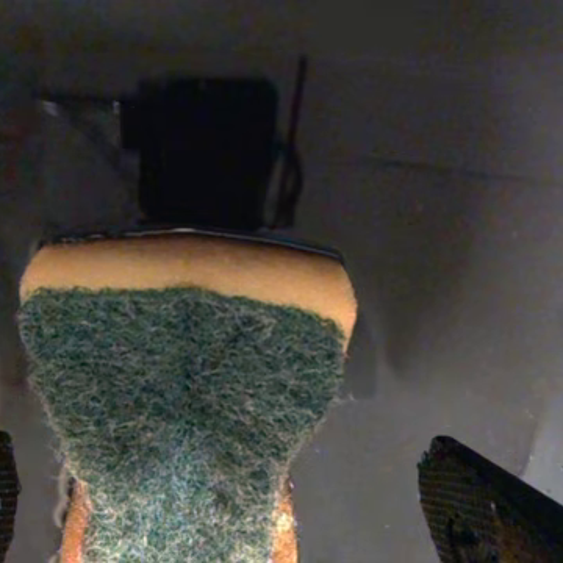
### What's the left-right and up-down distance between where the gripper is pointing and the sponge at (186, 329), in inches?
left 0.2in / up 1.2in

